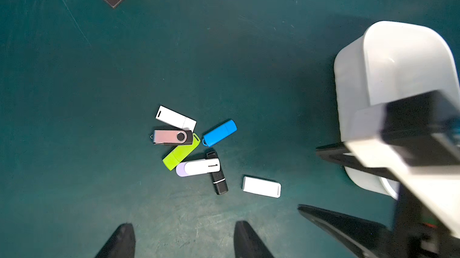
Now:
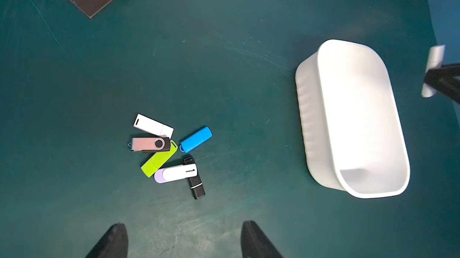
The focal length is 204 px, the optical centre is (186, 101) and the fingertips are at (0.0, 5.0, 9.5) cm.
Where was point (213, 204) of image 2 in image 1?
[236, 201]
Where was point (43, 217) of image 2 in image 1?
[71, 204]
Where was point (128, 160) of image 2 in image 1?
[150, 152]
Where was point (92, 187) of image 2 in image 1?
[115, 177]
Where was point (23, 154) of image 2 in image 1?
[52, 144]
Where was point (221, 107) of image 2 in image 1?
[247, 99]
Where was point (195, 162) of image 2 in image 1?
[218, 156]
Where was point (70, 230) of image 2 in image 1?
[94, 217]
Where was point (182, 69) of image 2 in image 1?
[206, 59]
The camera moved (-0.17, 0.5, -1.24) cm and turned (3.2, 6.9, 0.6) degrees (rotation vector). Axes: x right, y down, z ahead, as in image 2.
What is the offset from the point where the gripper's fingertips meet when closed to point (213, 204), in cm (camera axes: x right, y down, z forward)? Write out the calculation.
Match in image 1: (236, 201)
Lens distortion: small
Corrected for the turn = (236, 201) rotated by (-3.2, -6.9, -0.6) degrees = (213, 213)
Shift in y = 213 - 204 = 9 px, too small to triangulate
Estimated depth ≈ 29.7 cm
Right of the camera ≈ 3.9 cm
Down from the camera ≈ 14.0 cm
From the fingertips = (right, down, depth) - fingertips = (3.9, 14.0, 29.7) - (0.0, 5.0, 9.5) = (3.9, 9.0, 20.2) cm
Between the fingers? no
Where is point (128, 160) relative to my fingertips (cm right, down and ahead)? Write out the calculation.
Match in image 1: (150, 152)
Lens distortion: small
Corrected for the turn = (150, 152) rotated by (-3.2, -6.9, -0.6) degrees = (124, 167)
Shift in y = 167 - 160 = 7 px, too small to triangulate
Estimated depth ≈ 27.8 cm
Right of the camera ≈ -7.9 cm
Down from the camera ≈ 7.4 cm
From the fingertips = (right, down, depth) - fingertips = (-7.9, 7.4, 27.8) - (0.0, 5.0, 9.5) = (-7.9, 2.4, 18.3) cm
Between the fingers? no
